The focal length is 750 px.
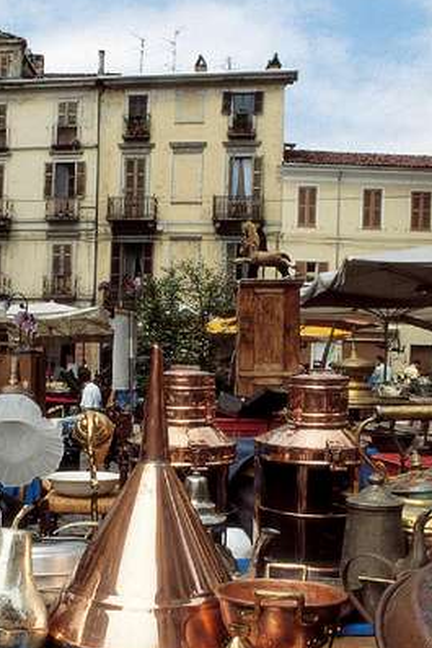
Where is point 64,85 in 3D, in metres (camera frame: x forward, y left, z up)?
(26.69, 5.24, 8.16)

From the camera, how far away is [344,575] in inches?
79.4

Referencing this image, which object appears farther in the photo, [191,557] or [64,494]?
[64,494]

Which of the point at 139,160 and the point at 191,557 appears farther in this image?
the point at 139,160

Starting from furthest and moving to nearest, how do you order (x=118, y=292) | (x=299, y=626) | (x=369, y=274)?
(x=118, y=292)
(x=369, y=274)
(x=299, y=626)

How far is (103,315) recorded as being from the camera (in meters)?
11.6

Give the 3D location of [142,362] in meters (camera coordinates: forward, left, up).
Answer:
(12.99, 1.27, -0.67)

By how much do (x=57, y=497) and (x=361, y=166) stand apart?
23922mm

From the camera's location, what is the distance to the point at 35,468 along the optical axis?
2.01 m

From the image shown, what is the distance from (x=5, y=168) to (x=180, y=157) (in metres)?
6.22

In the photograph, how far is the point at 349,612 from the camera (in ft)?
6.91

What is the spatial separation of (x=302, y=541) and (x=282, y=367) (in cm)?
243

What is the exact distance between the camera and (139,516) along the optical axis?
1.72 m

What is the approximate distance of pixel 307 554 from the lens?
258 centimetres

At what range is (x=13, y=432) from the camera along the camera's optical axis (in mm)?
2079

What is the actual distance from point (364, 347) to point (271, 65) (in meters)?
12.7

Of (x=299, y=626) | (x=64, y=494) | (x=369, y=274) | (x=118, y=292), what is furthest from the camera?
(x=118, y=292)

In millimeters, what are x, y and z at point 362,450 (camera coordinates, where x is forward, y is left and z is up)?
(2569, -499, -432)

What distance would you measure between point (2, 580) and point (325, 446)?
1256mm

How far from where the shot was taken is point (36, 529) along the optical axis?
2.60m

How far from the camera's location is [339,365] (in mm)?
3978

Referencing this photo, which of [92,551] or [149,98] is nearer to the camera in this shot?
[92,551]

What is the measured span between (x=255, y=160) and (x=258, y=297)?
2169 cm
